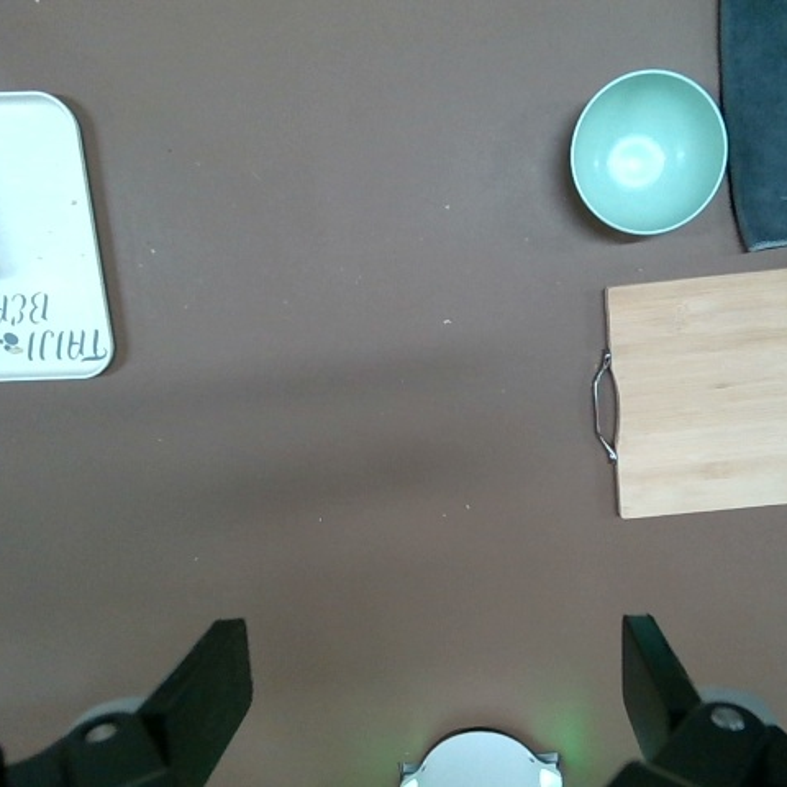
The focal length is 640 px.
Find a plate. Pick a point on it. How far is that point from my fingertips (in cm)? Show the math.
Where the fingertips would meet: pixel (437, 626), depth ≈ 16.4 cm
Plate: pixel (28, 299), depth ≈ 62.1 cm
Forward = object depth − fingertip depth = 62.1 − 16.4 = 45.7 cm
Right of the fingertips ≈ -43.5 cm
Down from the fingertips ≈ -15.6 cm
Distance = √(forward² + right² + down²) = √(45.7² + (-43.5)² + (-15.6)²) = 65.0 cm
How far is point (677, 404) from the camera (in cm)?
63.1
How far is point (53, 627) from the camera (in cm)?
70.5
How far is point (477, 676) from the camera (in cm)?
71.1
